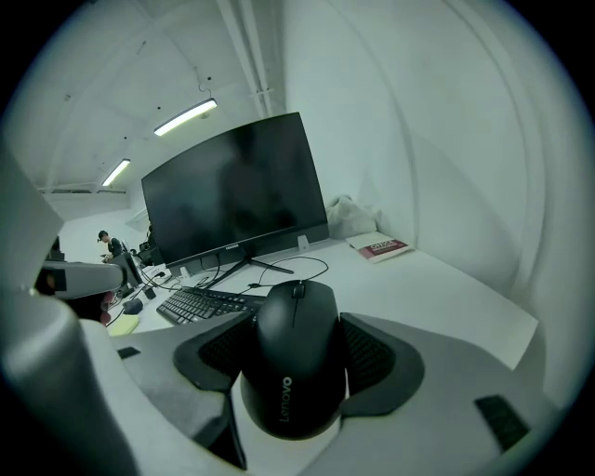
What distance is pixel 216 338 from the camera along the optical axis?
2.35 inches

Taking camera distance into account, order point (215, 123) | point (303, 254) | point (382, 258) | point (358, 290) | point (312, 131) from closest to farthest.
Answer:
point (358, 290), point (382, 258), point (303, 254), point (312, 131), point (215, 123)

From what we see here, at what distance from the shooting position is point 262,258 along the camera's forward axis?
1.720 ft

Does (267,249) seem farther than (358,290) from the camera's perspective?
Yes

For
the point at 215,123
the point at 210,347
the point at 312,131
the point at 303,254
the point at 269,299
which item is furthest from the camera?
the point at 215,123

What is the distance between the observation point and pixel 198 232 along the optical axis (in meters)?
0.388

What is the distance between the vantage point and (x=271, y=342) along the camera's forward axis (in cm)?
8.0

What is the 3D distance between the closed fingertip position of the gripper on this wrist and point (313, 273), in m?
0.258

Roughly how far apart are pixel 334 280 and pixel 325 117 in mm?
910

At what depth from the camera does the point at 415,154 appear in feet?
0.849

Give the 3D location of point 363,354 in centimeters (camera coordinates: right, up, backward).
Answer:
(3.9, -6.8, -6.6)

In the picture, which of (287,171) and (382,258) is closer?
(382,258)

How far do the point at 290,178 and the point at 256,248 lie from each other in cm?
29.6

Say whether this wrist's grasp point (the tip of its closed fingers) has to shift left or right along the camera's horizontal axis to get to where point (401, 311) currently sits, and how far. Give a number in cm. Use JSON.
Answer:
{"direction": "right", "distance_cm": 17.0}

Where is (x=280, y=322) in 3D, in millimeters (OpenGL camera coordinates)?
(-12, -56, -89)

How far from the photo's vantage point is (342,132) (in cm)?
57.2

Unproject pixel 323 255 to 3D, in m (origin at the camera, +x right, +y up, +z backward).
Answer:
(0.081, -0.048, -0.448)

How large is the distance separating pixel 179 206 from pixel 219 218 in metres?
0.149

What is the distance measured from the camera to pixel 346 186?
28.48 inches

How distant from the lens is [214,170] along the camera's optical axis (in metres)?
0.352

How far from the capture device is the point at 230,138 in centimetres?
33.5

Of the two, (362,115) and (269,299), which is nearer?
(269,299)

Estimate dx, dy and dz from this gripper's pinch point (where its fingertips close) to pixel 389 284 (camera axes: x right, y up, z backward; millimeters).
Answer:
(189, -34, -139)

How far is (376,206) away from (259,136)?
1.558ft

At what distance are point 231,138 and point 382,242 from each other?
55.4 cm

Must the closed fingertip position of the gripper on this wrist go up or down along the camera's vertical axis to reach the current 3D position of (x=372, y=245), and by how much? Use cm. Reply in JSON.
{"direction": "up", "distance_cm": 3.6}

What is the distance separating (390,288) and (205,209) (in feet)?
1.675
